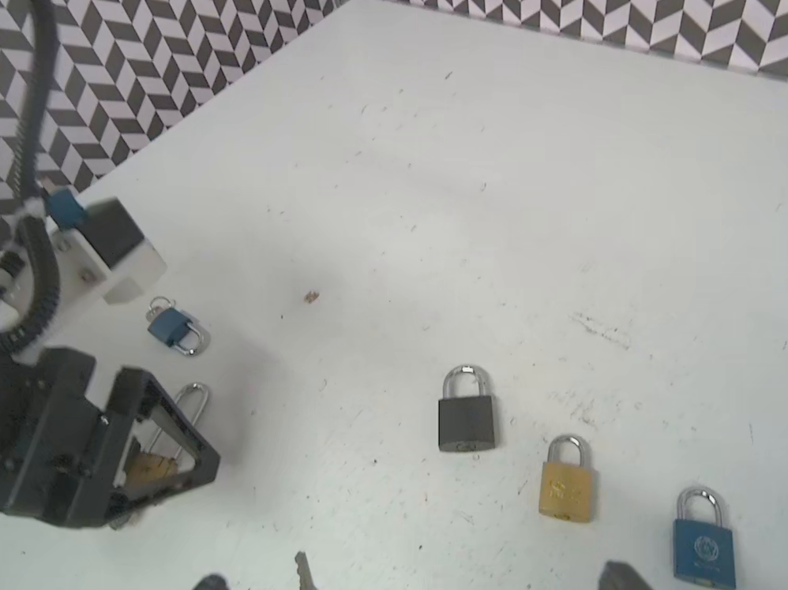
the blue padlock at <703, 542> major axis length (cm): 5
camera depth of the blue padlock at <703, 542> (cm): 24
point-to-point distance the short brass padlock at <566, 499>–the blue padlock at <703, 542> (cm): 6
